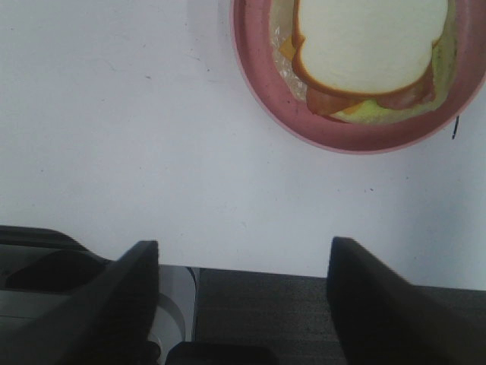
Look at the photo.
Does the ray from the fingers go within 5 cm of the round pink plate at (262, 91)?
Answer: Yes
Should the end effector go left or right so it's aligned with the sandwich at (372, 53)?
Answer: Right
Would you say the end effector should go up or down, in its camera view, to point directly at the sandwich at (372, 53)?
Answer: Up
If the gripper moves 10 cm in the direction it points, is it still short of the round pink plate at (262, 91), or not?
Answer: Yes
